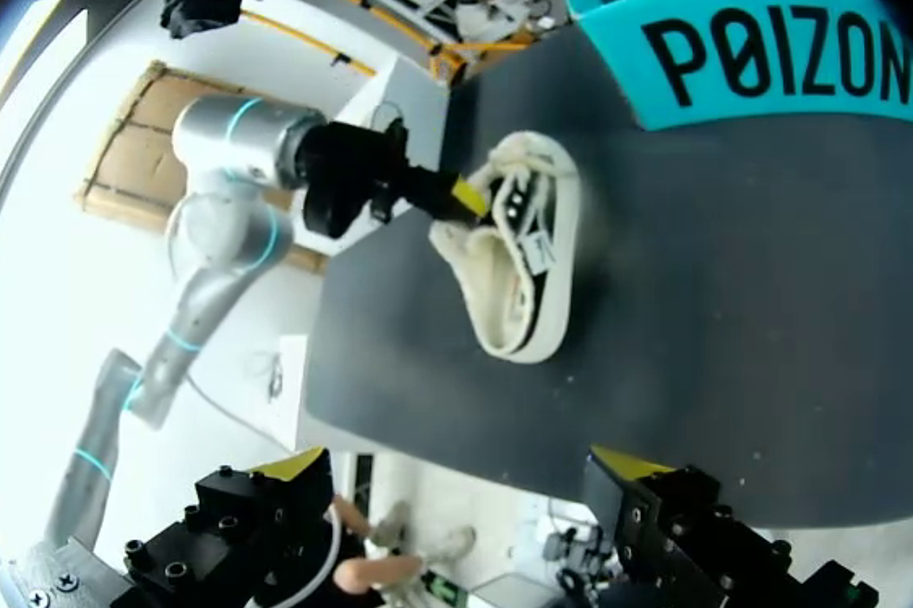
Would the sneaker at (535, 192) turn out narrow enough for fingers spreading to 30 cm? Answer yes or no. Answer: Yes
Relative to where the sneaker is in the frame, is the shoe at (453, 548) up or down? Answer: Down
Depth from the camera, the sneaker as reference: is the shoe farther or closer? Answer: Farther
